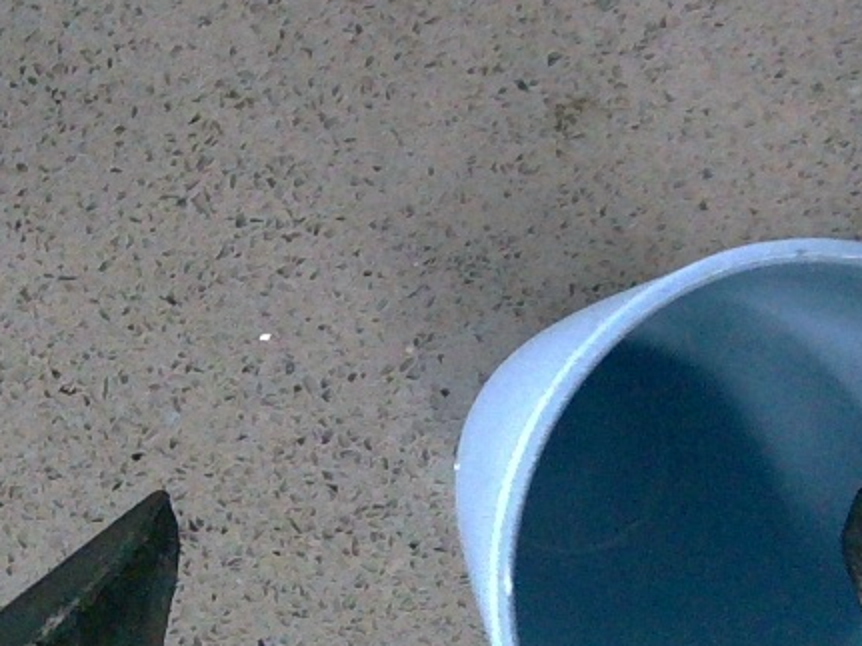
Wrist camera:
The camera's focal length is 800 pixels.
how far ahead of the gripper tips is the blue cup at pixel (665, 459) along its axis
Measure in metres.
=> 0.079 metres
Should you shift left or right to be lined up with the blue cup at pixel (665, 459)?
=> right
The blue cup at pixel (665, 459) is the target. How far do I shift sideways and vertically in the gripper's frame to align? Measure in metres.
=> 0.050 metres right, then 0.052 metres down
